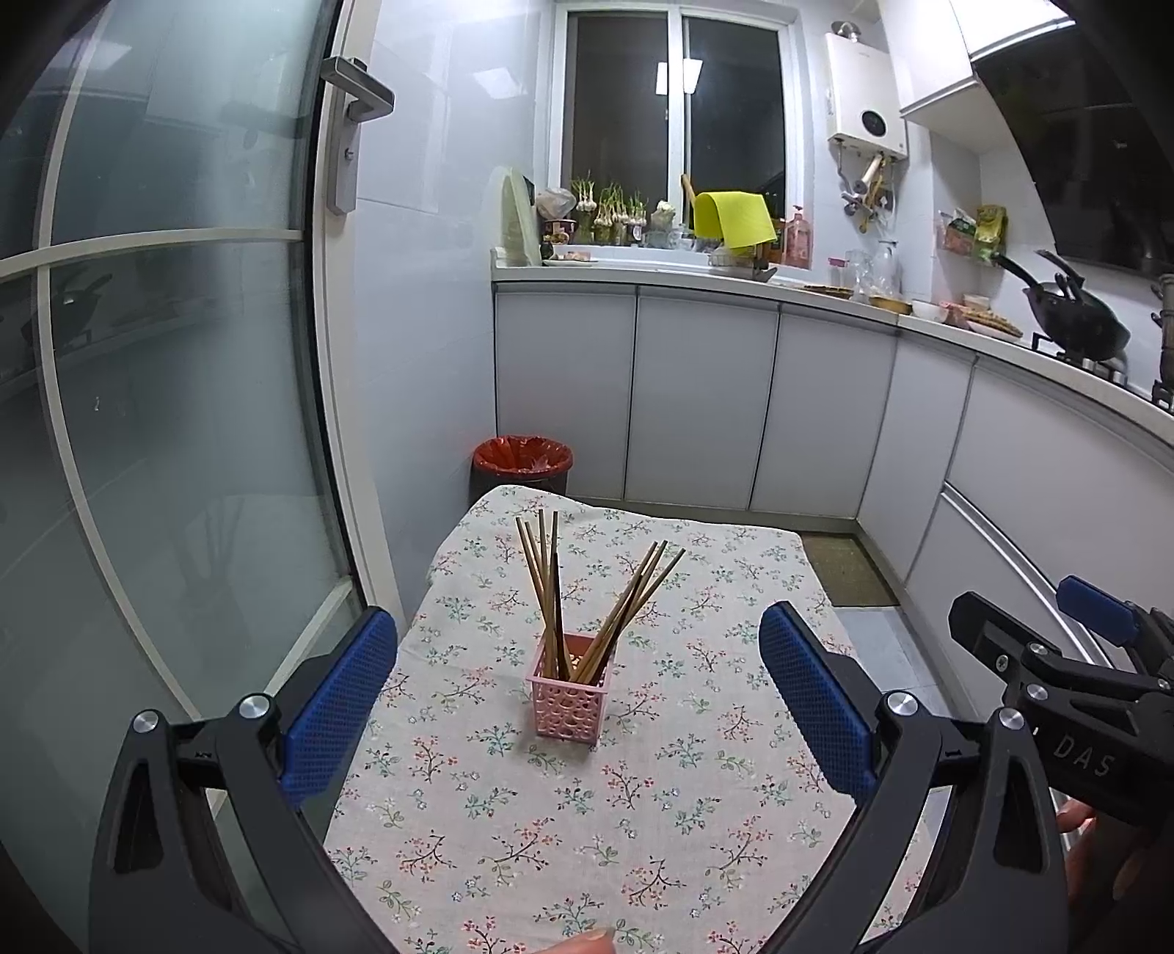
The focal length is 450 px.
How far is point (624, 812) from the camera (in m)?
0.351
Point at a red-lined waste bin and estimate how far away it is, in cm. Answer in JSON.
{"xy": [515, 452], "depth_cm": 127.1}
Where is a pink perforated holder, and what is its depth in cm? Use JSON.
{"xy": [569, 710], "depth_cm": 41.1}
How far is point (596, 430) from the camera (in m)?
1.329
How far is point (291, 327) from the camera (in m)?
0.334
